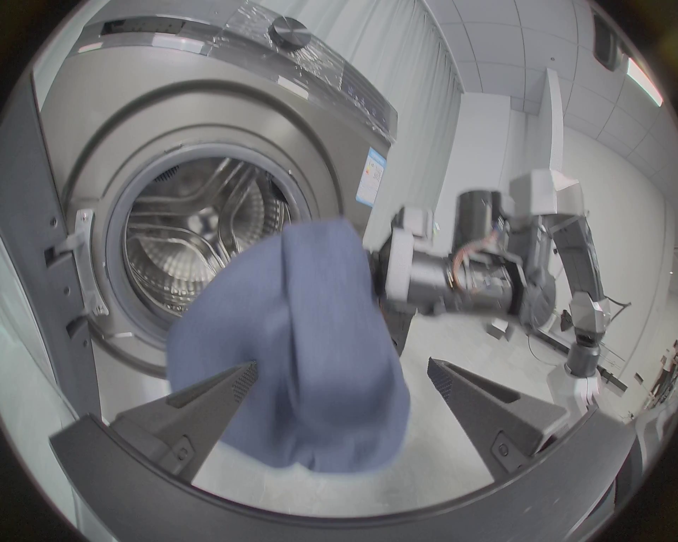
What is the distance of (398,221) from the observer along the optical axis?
168 millimetres

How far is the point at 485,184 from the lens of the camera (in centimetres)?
180.6

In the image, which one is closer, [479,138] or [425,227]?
[425,227]

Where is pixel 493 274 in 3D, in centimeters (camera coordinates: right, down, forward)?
(14.7, 0.5, 14.2)

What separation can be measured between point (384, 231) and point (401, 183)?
0.439m

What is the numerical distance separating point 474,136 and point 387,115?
8.884 feet

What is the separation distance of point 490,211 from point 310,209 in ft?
0.845

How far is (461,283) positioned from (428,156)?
2025 millimetres

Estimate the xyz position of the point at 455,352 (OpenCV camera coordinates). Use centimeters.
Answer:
(74.6, 53.4, 99.1)

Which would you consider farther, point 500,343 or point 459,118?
point 459,118

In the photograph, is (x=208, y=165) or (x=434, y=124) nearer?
(x=208, y=165)

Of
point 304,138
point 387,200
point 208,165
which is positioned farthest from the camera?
point 387,200

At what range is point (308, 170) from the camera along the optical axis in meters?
0.272

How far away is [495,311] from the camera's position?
146 millimetres

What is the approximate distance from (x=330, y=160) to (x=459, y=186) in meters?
2.520

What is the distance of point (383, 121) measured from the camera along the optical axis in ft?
0.999

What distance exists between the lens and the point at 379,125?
0.981 ft

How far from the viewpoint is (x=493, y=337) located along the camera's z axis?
133.3 cm

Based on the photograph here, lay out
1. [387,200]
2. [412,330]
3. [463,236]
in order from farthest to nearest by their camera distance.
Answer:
1. [387,200]
2. [412,330]
3. [463,236]

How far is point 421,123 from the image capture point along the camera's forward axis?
1.278m

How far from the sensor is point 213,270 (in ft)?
1.586

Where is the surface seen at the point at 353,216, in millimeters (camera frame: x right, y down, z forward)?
(31, -110, 373)

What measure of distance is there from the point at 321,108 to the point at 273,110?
0.248 ft
